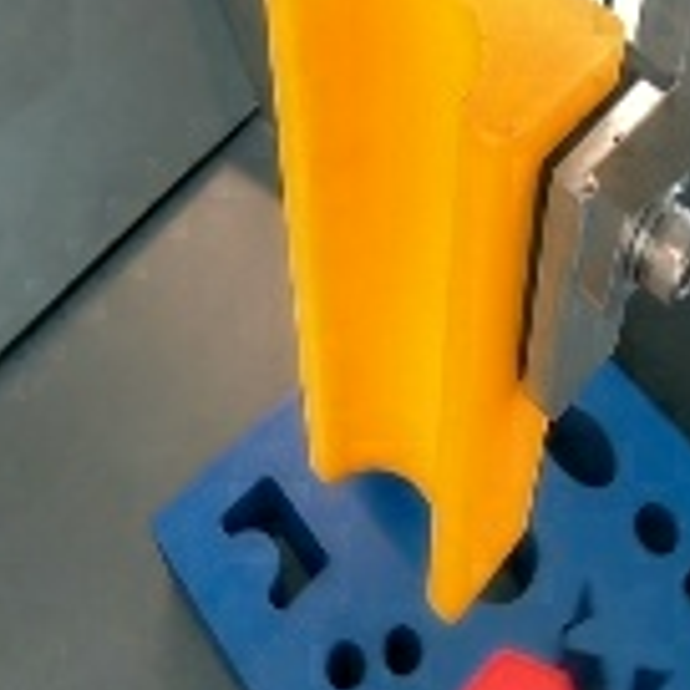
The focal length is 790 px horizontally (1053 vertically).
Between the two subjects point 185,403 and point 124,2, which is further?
point 124,2

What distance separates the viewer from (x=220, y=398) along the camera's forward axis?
1.600 feet

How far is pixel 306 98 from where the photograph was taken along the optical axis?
138 millimetres

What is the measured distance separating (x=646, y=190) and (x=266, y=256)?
0.447m

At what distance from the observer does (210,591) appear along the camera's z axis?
14.83 inches

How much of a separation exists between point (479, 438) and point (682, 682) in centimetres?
25.9

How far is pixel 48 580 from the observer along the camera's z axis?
0.437 metres

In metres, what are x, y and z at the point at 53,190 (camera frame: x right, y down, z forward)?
(-0.183, -0.073, 0.523)

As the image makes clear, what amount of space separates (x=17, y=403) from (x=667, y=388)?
38.9 centimetres

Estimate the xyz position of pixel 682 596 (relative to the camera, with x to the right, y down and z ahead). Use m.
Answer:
(0.162, 0.090, 0.362)

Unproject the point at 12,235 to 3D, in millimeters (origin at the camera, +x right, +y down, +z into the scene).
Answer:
(-203, -50, 509)

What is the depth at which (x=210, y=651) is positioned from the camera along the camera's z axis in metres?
0.414

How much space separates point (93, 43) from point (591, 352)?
487 mm

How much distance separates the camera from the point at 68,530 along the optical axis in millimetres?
452

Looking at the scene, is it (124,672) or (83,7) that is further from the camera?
(83,7)

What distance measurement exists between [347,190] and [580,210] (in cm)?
5.4

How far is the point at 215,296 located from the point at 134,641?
0.581 ft

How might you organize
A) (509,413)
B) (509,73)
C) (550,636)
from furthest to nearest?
(550,636)
(509,413)
(509,73)

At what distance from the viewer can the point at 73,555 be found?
444 millimetres

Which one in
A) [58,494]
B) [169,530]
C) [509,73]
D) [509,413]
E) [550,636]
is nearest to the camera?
[509,73]

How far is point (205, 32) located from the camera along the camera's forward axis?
581 millimetres

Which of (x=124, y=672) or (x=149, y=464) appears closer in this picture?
(x=124, y=672)

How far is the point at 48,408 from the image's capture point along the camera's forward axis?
0.490 m
